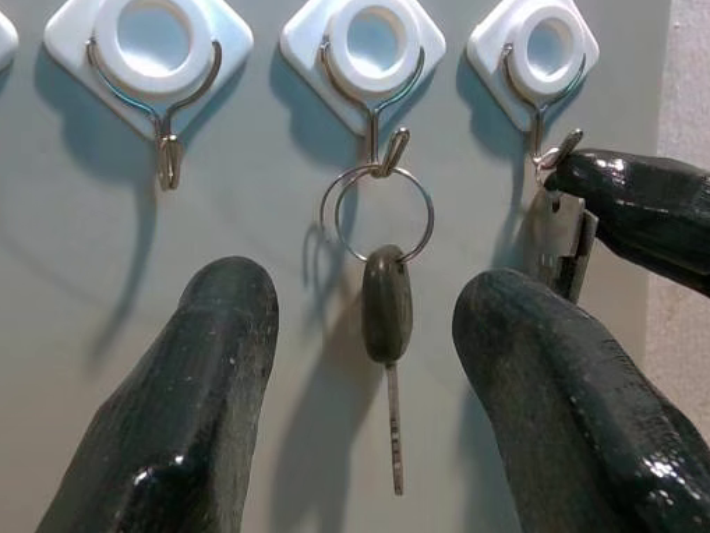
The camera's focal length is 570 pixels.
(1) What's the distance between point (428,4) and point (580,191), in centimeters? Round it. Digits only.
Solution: 7
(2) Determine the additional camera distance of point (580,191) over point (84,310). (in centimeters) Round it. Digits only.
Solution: 3
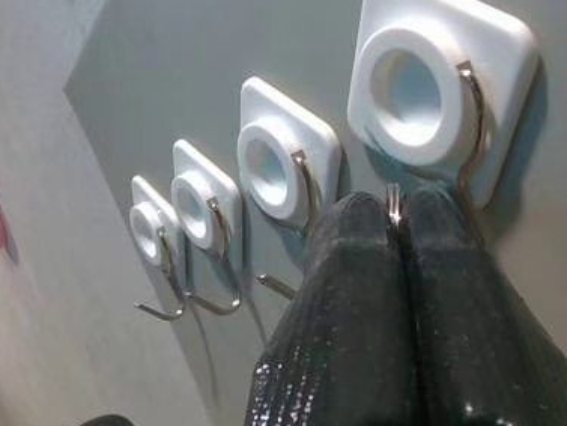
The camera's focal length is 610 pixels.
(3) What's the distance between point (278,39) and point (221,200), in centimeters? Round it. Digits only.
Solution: 7
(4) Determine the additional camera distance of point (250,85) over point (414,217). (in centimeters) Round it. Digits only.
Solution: 8
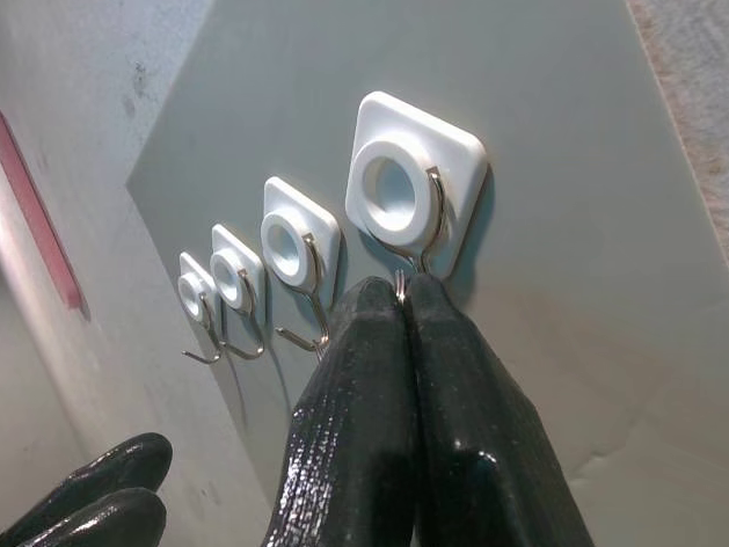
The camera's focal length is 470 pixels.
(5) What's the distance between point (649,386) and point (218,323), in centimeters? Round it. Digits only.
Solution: 22
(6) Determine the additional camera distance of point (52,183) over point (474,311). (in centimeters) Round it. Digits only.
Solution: 40
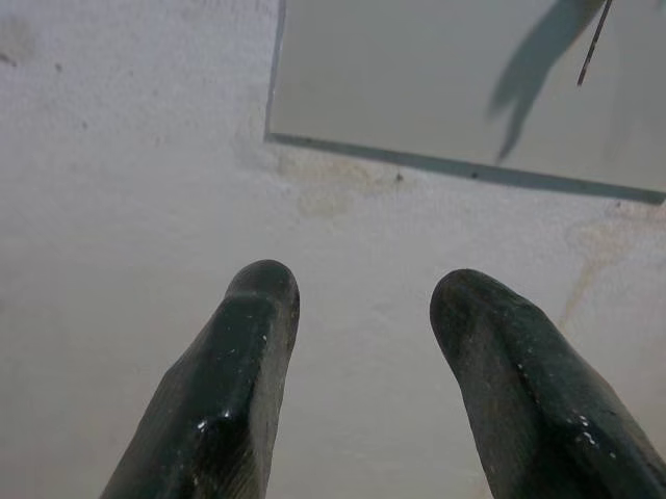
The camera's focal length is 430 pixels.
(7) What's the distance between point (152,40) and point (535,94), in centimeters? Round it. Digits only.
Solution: 23
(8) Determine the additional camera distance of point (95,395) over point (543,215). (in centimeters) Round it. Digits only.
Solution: 5
